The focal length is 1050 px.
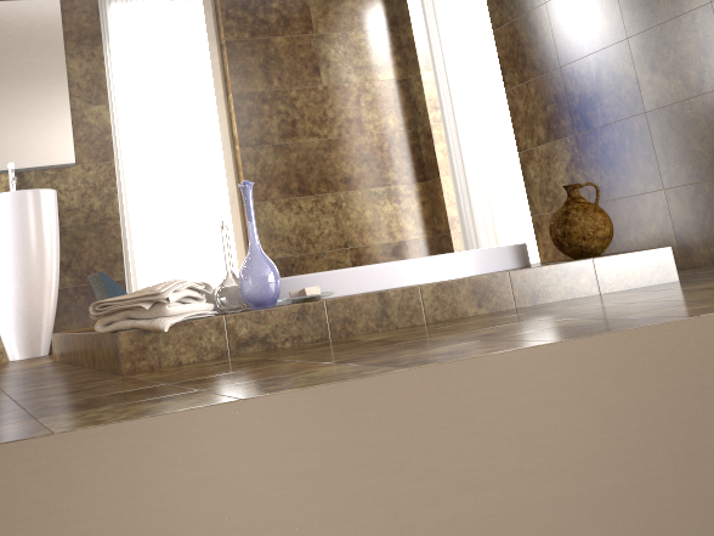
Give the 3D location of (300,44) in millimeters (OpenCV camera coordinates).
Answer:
(-366, -1467, 6935)

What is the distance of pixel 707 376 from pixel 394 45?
597 centimetres

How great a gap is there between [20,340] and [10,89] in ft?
4.96

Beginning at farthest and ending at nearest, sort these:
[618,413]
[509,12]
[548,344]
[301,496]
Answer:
1. [509,12]
2. [548,344]
3. [618,413]
4. [301,496]

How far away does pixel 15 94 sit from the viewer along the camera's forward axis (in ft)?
20.4

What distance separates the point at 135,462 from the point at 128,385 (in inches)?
54.0

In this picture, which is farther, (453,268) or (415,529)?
(453,268)

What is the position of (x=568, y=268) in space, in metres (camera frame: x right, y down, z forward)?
(0.73, -0.01, 3.82)

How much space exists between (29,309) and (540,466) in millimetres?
5196

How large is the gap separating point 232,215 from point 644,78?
2.87 meters

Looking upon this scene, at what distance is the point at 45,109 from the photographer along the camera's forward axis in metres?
6.29

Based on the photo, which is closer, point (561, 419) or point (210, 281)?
point (561, 419)

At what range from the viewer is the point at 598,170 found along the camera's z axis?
17.8 ft

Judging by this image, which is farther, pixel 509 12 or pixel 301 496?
pixel 509 12

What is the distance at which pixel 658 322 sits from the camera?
234 cm

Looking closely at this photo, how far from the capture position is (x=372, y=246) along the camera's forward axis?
7.03 meters

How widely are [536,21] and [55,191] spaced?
2879 mm

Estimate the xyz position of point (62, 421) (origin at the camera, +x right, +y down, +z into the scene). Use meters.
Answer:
(-0.55, 0.28, 2.06)

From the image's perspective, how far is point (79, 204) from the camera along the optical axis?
6.35m

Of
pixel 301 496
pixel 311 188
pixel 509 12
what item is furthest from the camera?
pixel 311 188

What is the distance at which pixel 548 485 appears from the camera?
3.08ft

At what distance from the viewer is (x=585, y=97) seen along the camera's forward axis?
539 centimetres

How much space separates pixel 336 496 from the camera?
101cm
